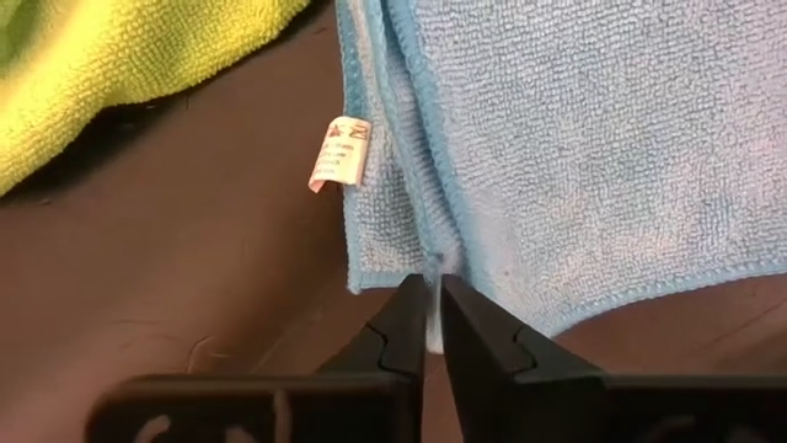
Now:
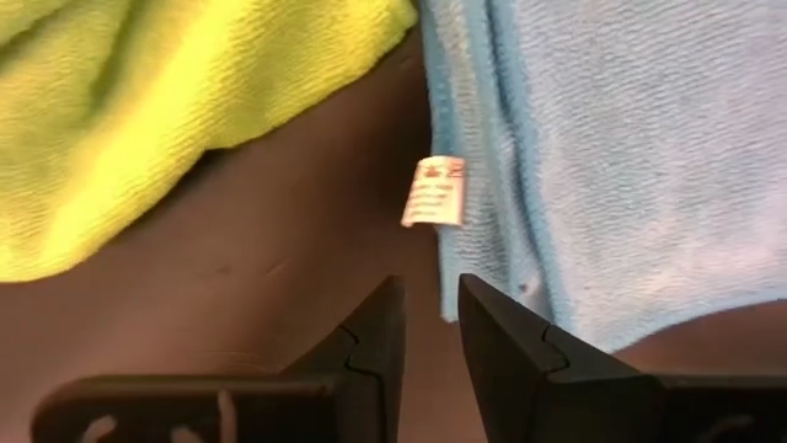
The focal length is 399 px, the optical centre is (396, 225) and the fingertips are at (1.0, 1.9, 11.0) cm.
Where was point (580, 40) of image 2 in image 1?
[479, 5]
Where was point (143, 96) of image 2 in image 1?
[52, 45]
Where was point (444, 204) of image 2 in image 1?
[343, 163]
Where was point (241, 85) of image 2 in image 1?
[143, 33]
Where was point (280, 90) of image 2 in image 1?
[192, 47]
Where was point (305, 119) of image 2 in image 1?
[222, 83]
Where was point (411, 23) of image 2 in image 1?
out of view
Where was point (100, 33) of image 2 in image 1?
out of view
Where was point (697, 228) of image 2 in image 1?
[601, 208]
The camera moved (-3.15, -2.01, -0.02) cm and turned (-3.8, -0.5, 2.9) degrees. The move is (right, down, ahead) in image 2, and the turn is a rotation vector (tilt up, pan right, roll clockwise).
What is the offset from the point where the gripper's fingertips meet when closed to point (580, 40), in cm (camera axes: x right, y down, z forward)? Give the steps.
Same point in image 1: (479, 5)
Lens distortion: small
With the camera's turn undone = (479, 5) rotated by (3.8, 0.5, -2.9) degrees = (474, -36)
Parallax in x = 474 - 580 = -106 px
Pixels from centre = 474 - 396 = 78 px
Depth = (focal length * move right - pixels from centre * move ahead) / parallax = (399 * (-3.15) - 78 * (-0.02)) / (-106) = (-1256.85 - (-1.56)) / (-106) = -1255.29 / (-106) = 11.8 cm
Right of the camera = (x - centre x) * depth / focal length = (580 - 396) * 11.8 / 399 = 5.4 cm
Down from the camera = (y - centre y) * depth / focal length = (40 - 225) * 11.8 / 399 = -5.5 cm
From the fingertips = (right, down, depth) - fingertips = (5.4, -5.5, 11.8) - (1.0, 1.9, 11.0) = (4.4, -7.4, 0.8) cm
Between the fingers? no
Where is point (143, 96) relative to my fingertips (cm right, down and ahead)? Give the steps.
Same point in image 1: (52, 45)
Lens distortion: small
With the camera's turn undone = (52, 45) rotated by (3.8, 0.5, -2.9) degrees = (38, 32)
Parallax in x = 38 - 143 = -105 px
Pixels from centre = 38 - 396 = -358 px
Depth = (focal length * move right - pixels from centre * move ahead) / parallax = (399 * (-3.15) - (-358) * (-0.02)) / (-105) = (-1256.85 - 7.16) / (-105) = -1264.01 / (-105) = 12.0 cm
Right of the camera = (x - centre x) * depth / focal length = (143 - 396) * 12.0 / 399 = -7.6 cm
Down from the camera = (y - centre y) * depth / focal length = (96 - 225) * 12.0 / 399 = -3.9 cm
From the fingertips = (right, down, depth) - fingertips = (-7.6, -3.9, 12.0) - (1.0, 1.9, 11.0) = (-8.6, -5.8, 1.0) cm
Between the fingers? no
